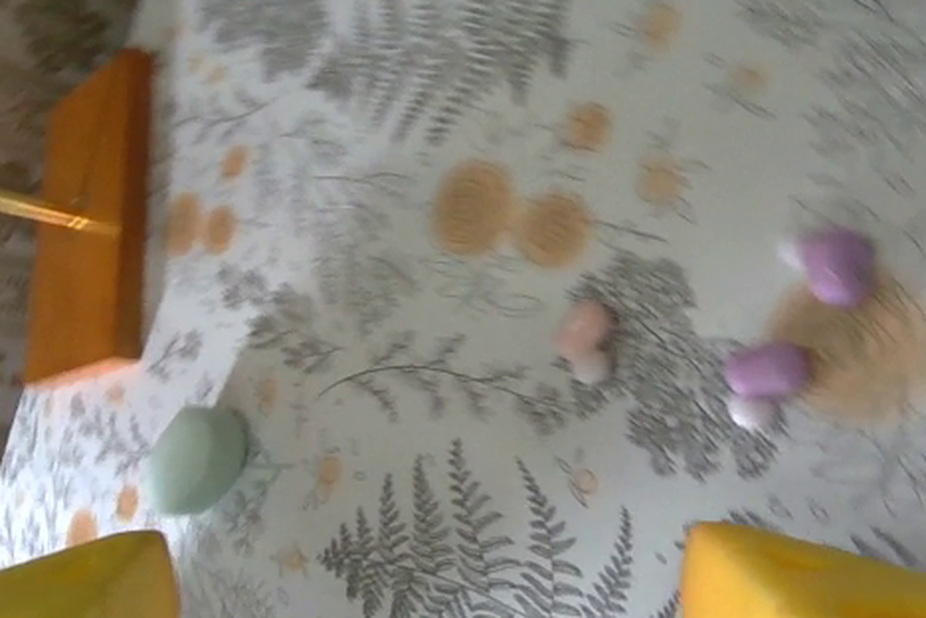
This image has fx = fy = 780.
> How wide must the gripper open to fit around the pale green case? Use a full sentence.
For the pale green case, the width is 4.3cm.
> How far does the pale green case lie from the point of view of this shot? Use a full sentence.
The pale green case lies at roughly 36.3cm from the camera.
